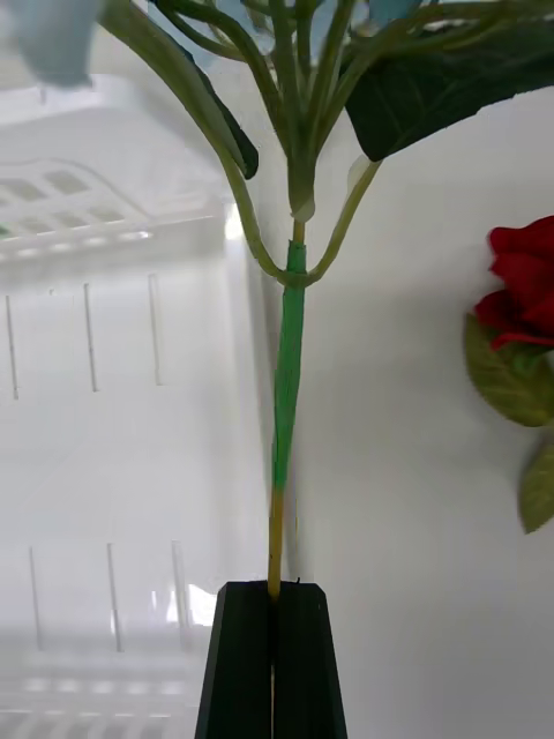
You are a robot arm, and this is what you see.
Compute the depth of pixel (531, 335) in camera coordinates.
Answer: About 223 millimeters.
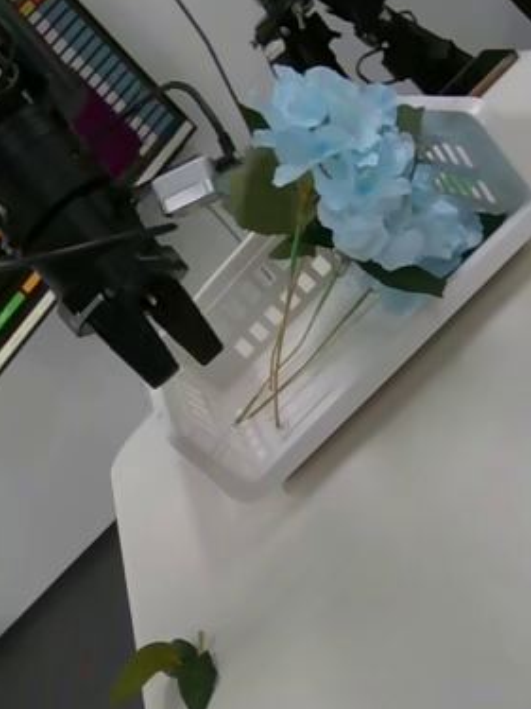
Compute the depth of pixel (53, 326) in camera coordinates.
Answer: About 2422 millimeters.
